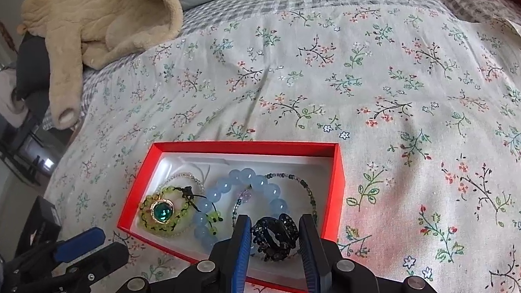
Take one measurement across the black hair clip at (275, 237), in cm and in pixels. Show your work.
Actual size ≈ 2.4 cm
Edges: (271, 216), (280, 260)
Apparent size = √((280 − 271)² + (260 − 216)²) = 45 px
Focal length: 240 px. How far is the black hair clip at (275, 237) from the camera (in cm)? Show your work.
Distance from the camera = focal length × actual size ÷ apparent size = 240 × 2.4 ÷ 45 = 12.8 cm
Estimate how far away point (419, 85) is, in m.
0.24
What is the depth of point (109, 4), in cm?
57.1
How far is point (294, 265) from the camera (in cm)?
11.7
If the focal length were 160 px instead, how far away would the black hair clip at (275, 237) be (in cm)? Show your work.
Distance from the camera = focal length × actual size ÷ apparent size = 160 × 2.4 ÷ 45 = 8.5 cm
